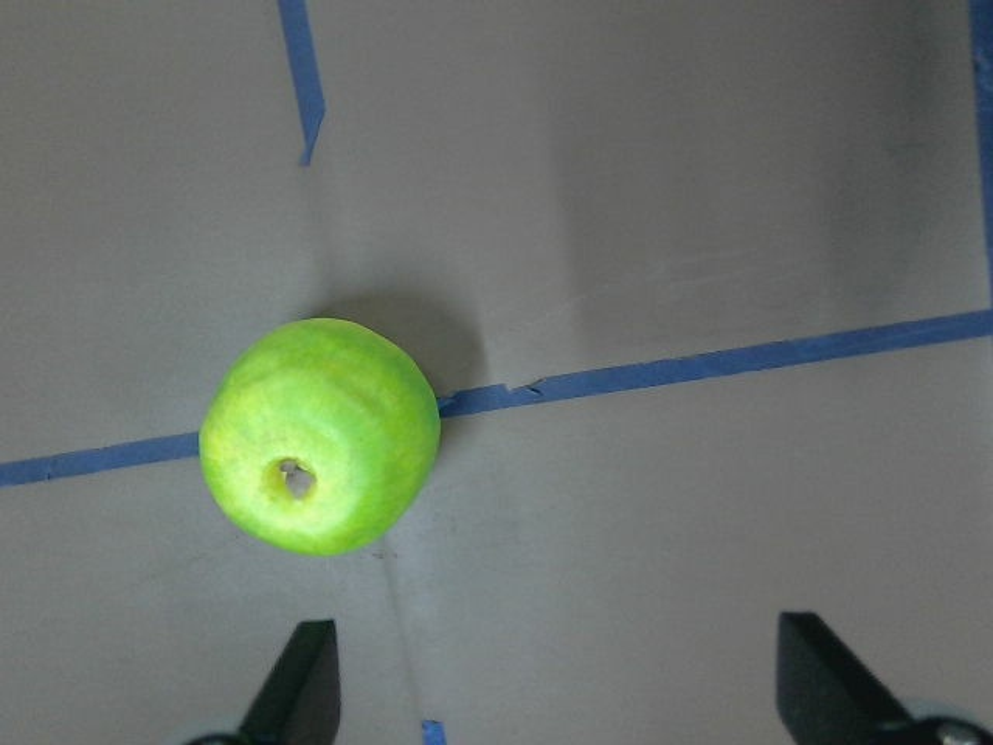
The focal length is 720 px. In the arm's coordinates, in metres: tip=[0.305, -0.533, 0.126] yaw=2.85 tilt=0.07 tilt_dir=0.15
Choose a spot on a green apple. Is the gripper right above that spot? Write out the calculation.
Green apple: pixel (321, 435)
Where the gripper would land: (551, 480)
Gap right in the image ≈ -0.071 m
Gap up in the image ≈ 0.032 m
Image right, in the arm's axes = (cos(yaw), sin(yaw)) = (cos(2.85), sin(2.85)) = (-0.958, 0.287)
Image up, in the arm's axes = (-sin(yaw), cos(yaw)) = (-0.287, -0.958)
Move = gap right · image right + gap up · image up = -0.071 · (-0.958, 0.287) + 0.032 · (-0.287, -0.958) = (0.059, -0.051) m
Goal = tip + move = (0.305, -0.533) + (0.059, -0.051) = (0.364, -0.584) m
Length of the move = √(0.059² + (-0.051)²) = 0.078 m
Lined up (within 0.02 m)? 0.078 ≥ 0.02, so no
